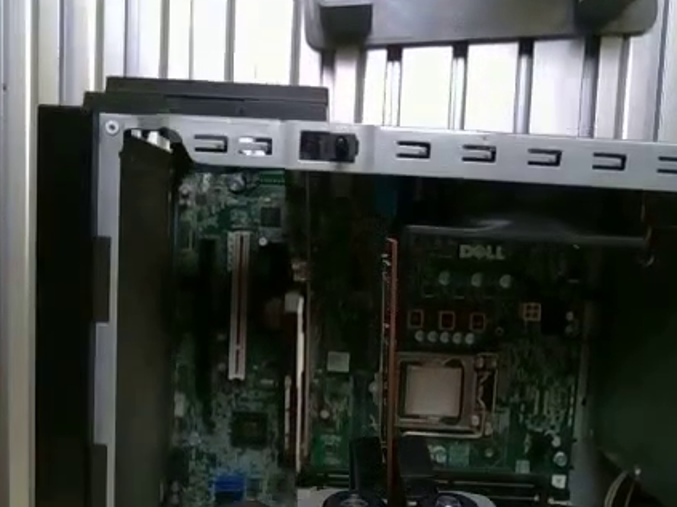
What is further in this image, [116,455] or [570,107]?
[570,107]

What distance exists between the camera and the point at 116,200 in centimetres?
22.5

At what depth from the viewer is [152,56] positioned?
1.266ft

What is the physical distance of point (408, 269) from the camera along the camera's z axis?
37.5 cm

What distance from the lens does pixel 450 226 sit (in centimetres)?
23.4

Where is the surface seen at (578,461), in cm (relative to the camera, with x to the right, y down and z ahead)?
(15.0, 13.0, 38.7)

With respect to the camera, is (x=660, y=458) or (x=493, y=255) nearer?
(x=660, y=458)

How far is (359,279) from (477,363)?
0.286 ft

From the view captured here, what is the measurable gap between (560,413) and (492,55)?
22.0cm

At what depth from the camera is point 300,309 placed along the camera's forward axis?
12.13 inches

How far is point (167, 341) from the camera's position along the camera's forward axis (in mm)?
371

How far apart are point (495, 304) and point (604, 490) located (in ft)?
0.456

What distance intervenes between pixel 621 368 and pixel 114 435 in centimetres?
26.3

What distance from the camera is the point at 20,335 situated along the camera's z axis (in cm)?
39.4

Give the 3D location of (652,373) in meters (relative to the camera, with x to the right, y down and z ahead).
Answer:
(0.154, 0.059, 0.306)

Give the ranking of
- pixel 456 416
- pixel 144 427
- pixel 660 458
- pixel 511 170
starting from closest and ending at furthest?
pixel 511 170, pixel 660 458, pixel 144 427, pixel 456 416

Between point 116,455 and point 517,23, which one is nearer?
point 116,455

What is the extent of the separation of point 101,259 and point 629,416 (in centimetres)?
27.1

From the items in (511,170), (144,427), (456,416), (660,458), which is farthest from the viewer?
(456,416)

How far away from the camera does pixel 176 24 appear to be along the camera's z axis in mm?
385

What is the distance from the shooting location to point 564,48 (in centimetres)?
38.3

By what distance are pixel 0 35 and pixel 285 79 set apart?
17.6cm

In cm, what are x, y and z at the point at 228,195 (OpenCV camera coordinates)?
(-6.5, -3.4, 37.7)
